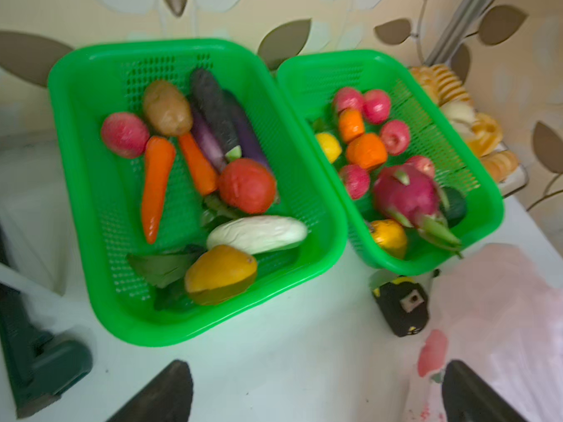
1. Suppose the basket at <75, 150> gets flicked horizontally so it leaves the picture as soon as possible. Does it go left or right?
left
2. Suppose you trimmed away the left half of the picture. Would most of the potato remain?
no
